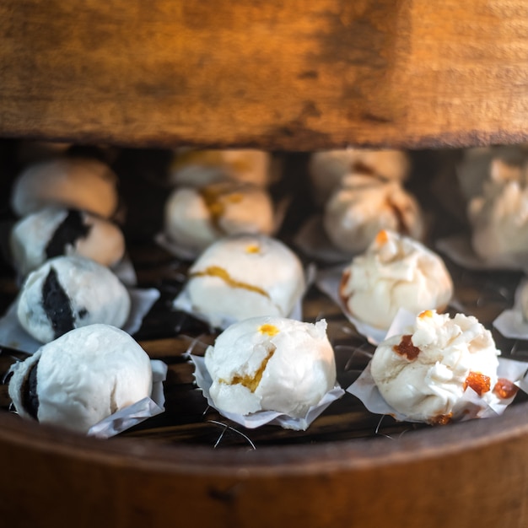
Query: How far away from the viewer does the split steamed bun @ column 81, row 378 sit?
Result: 527 mm
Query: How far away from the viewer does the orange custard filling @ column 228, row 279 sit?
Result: 623 mm
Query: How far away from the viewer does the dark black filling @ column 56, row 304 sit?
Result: 591 mm
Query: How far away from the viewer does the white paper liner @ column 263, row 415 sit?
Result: 538 mm
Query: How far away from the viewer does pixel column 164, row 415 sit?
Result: 551 mm
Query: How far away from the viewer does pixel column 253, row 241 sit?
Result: 643 mm
